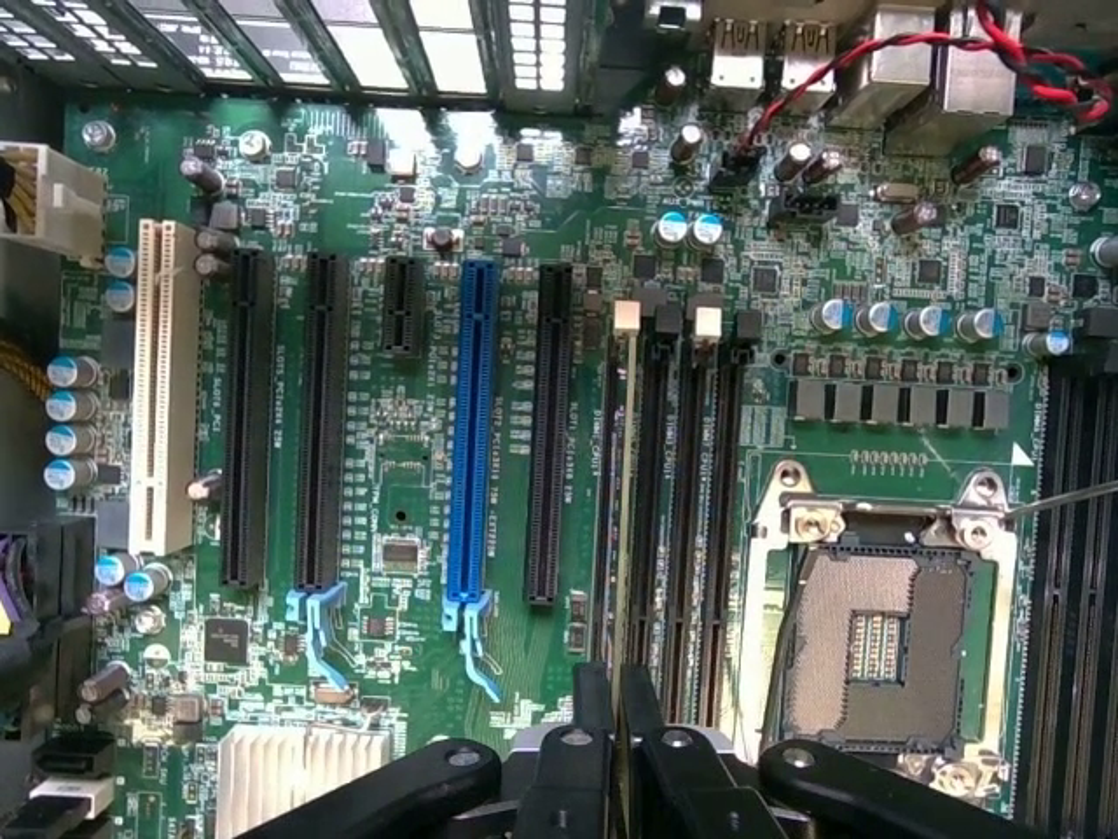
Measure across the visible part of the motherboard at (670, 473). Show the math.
Actual size ≈ 27.2 cm
Endpoints: (49, 468), (1037, 476)
Size in the image = √((1037 − 49)² + (476 − 468)²) = 988 px
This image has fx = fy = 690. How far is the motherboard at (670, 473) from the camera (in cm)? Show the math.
Depth = focal length × actual size ÷ size in the image = 690 × 27.2 ÷ 988 = 19.0 cm
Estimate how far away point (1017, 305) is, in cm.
19.1
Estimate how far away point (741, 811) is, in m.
0.080
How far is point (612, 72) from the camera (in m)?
0.186
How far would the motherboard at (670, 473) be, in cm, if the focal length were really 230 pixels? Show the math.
Depth = focal length × actual size ÷ size in the image = 230 × 27.2 ÷ 988 = 6.3 cm
